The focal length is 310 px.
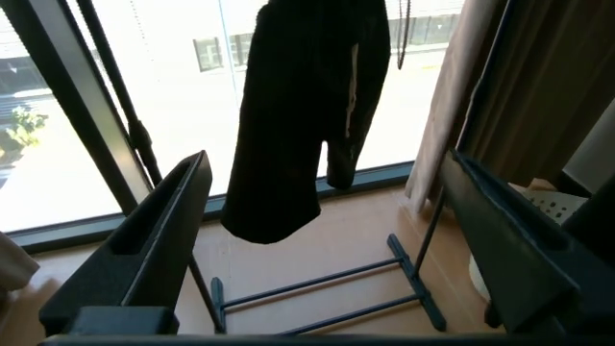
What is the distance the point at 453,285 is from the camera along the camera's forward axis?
49.40 inches

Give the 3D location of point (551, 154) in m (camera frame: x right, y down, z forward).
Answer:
(1.196, -0.098, 1.512)

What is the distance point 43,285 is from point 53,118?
706 mm

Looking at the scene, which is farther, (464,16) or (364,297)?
(364,297)

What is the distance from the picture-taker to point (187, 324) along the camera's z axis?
3.811 ft

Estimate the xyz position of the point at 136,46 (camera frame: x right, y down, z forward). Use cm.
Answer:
(-57.7, -43.7, 105.9)

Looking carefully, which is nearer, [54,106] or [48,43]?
[48,43]

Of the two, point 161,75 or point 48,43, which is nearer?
point 48,43

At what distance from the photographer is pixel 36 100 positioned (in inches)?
41.46

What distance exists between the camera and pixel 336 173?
2.470ft

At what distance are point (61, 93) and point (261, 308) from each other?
98.0 centimetres

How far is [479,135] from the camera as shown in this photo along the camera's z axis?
1220 millimetres

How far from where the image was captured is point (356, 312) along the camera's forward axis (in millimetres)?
1169

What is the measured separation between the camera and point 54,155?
1.202m

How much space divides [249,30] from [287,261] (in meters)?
0.926

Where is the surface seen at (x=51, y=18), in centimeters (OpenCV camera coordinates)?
(-69.8, -42.7, 84.8)

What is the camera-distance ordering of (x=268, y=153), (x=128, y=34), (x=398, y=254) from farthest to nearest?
(x=398, y=254) → (x=128, y=34) → (x=268, y=153)

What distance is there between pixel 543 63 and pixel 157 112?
1.429m

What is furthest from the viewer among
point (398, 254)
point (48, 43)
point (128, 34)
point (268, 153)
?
point (398, 254)

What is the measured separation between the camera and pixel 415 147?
5.412 ft

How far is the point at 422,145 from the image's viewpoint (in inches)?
53.01

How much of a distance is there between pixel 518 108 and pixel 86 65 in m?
1.534

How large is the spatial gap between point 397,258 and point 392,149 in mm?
576
